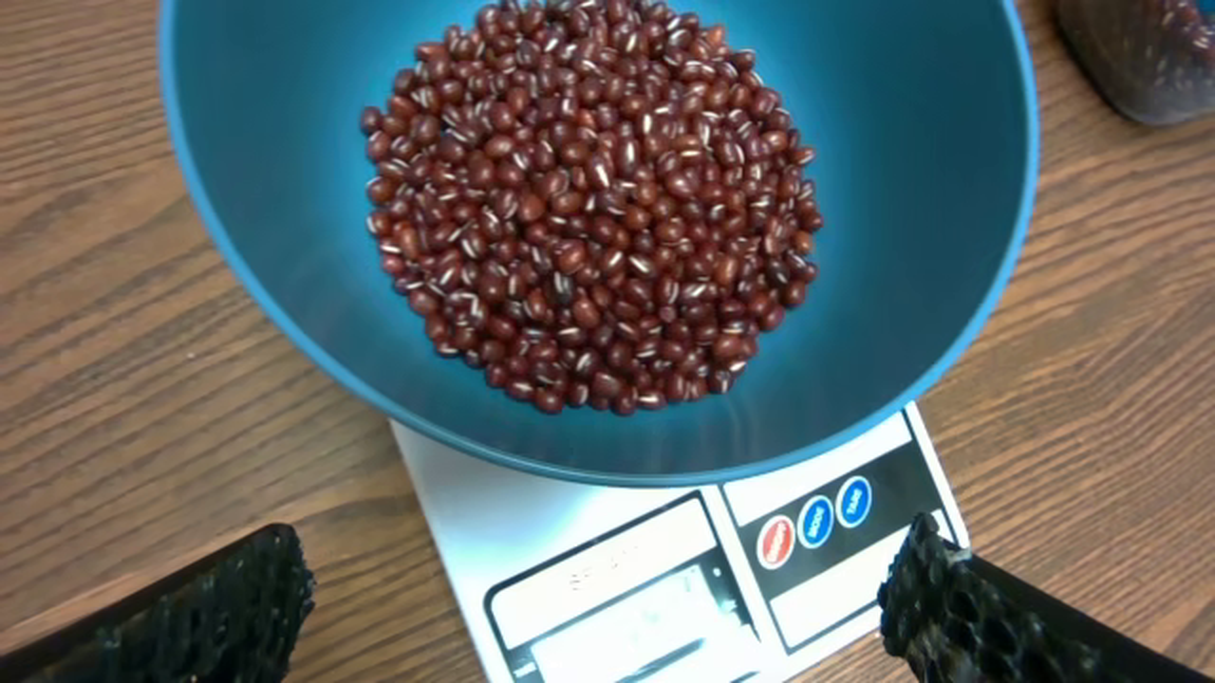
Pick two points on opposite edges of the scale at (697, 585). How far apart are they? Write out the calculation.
Real size ~ 16.2 cm
Edges: (442, 559), (966, 538)
Apparent size = sqrt((966 - 442)**2 + (559 - 538)**2) = 524 px
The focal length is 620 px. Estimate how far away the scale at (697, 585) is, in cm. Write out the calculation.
Depth = focal length * real size / apparent size = 620 * 16.2 / 524 = 19.2 cm
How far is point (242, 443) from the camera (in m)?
0.18
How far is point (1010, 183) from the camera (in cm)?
12.5
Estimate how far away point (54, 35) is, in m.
0.20
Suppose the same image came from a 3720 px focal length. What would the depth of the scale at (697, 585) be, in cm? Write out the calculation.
Depth = focal length * real size / apparent size = 3720 * 16.2 / 524 = 115.0 cm
